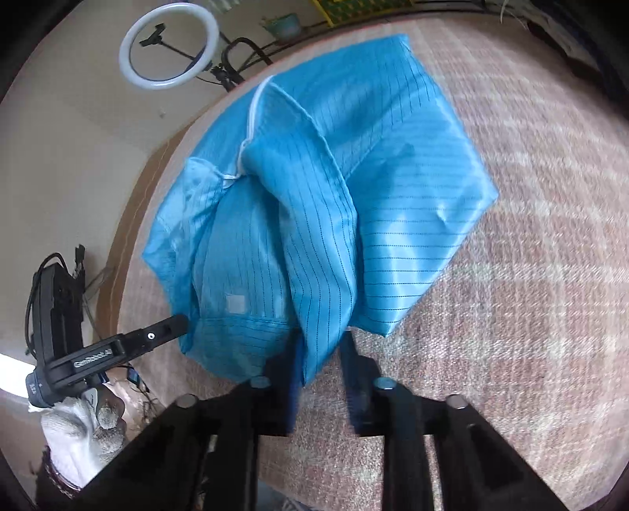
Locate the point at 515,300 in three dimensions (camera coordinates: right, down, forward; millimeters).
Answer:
(115, 16, 104)

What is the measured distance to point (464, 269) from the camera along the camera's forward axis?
12.5 centimetres

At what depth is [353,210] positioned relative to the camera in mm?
121

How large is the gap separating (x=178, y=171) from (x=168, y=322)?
16.12 inches

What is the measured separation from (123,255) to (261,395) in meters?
2.078

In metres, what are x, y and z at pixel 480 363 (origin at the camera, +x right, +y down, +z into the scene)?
(0.091, 0.051, 0.106)

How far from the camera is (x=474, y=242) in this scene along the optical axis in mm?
126

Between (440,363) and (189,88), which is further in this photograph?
(189,88)

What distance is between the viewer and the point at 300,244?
0.403 ft

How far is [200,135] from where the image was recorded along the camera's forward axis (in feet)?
1.443

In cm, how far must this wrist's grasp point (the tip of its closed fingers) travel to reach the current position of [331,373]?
3.8

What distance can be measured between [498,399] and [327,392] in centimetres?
10.9

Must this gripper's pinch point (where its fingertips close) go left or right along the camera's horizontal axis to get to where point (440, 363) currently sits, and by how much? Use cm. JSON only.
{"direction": "right", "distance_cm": 6.9}

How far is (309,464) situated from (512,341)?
156 mm

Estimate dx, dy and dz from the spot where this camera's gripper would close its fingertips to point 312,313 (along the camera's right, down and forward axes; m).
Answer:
(-0.003, -0.017, -0.010)

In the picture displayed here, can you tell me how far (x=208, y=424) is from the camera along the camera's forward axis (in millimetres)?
66

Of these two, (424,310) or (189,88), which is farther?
(189,88)

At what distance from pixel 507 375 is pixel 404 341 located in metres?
0.068

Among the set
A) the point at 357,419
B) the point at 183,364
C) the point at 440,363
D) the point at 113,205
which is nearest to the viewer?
the point at 357,419

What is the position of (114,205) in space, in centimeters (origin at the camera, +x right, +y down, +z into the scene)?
(-205.9, -69.1, 177.1)

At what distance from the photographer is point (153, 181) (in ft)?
5.088

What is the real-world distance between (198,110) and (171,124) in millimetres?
384

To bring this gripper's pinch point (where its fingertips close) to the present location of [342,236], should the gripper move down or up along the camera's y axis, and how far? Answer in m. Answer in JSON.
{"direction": "up", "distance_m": 0.055}

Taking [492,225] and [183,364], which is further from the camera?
[183,364]

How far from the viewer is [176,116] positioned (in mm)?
1534

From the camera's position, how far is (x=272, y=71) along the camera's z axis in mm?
365

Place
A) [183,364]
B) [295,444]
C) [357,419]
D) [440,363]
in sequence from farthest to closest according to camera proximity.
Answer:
1. [183,364]
2. [295,444]
3. [440,363]
4. [357,419]
